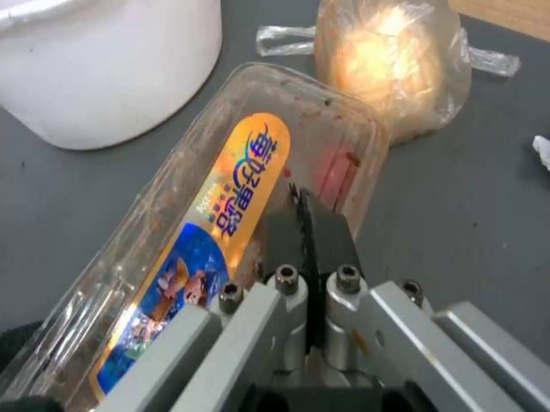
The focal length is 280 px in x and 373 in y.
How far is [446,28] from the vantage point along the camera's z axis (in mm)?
174

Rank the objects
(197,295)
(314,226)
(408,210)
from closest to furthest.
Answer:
1. (314,226)
2. (197,295)
3. (408,210)

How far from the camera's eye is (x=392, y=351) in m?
0.072

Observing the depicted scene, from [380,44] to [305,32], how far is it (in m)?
0.095

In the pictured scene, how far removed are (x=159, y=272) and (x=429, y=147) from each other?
0.578 ft

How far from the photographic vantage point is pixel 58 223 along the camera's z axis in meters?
0.195

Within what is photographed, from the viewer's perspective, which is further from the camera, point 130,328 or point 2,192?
point 2,192

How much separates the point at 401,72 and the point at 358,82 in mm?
25

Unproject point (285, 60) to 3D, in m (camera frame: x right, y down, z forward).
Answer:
(0.008, -0.094, 0.241)

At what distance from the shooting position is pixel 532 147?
17.9 centimetres

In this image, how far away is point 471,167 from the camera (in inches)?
7.00

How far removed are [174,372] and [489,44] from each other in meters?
0.285

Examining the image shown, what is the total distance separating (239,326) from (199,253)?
0.229 ft

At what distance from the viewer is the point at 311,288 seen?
0.321 ft

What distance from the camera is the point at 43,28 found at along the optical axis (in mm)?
148

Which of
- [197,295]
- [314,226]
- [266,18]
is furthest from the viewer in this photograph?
[266,18]

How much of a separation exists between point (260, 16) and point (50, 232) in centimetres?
22.9

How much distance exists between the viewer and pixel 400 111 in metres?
0.175

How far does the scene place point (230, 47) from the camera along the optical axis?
266mm

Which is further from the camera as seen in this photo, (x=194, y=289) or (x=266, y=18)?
(x=266, y=18)

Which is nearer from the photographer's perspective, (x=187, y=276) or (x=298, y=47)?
(x=187, y=276)

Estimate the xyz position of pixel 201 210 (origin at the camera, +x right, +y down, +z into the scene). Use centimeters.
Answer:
(-3.8, 0.2, 14.0)

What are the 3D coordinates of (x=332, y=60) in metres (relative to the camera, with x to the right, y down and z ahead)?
(0.038, -0.075, 0.191)
